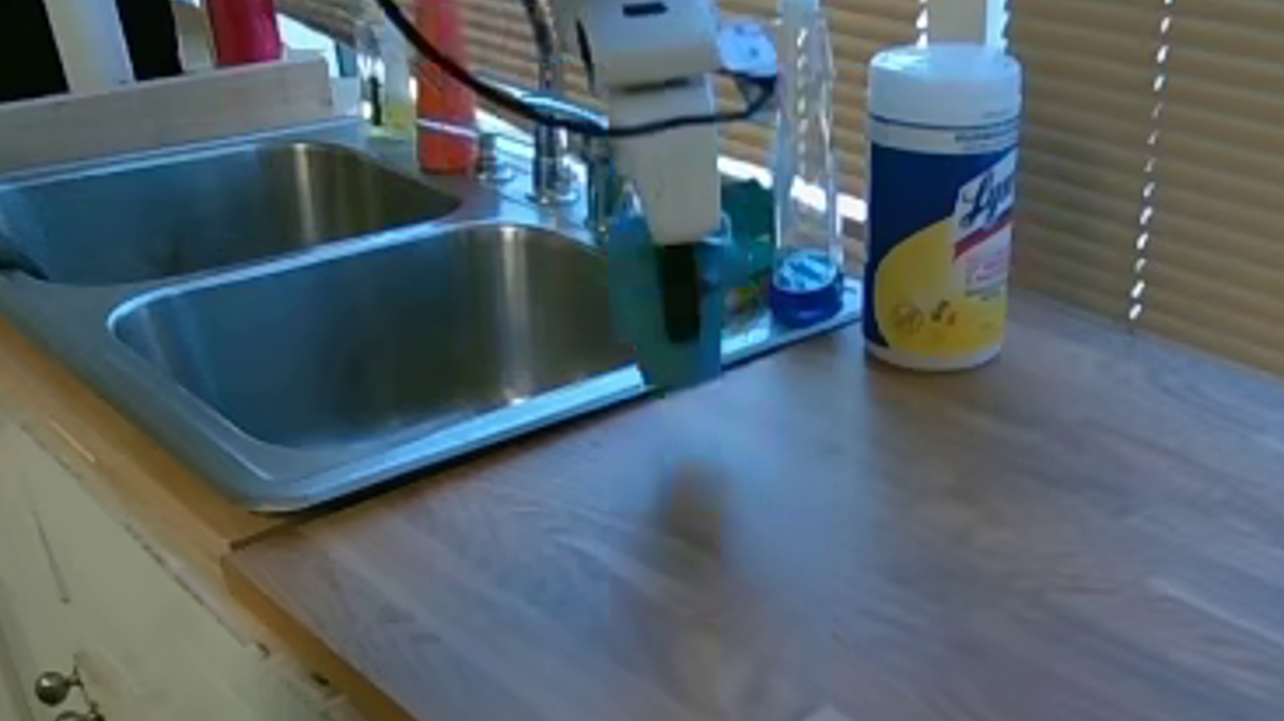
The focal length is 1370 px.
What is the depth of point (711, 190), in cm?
69.0
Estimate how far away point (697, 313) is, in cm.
82.4
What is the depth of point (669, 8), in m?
0.68
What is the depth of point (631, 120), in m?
0.67
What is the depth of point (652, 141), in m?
0.67
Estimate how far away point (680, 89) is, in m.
0.67
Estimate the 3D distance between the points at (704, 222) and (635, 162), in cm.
4.6
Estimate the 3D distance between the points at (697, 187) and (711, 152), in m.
0.02
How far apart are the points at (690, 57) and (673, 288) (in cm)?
16.8
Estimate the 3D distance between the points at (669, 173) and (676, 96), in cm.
3.7
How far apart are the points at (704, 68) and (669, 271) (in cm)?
15.2
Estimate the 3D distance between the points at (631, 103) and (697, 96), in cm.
3.3
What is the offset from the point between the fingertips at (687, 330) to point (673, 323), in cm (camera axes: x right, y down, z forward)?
-0.7, -0.2, -1.5
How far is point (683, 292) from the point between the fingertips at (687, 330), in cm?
3.4
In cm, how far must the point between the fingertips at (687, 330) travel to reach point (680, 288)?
3.7
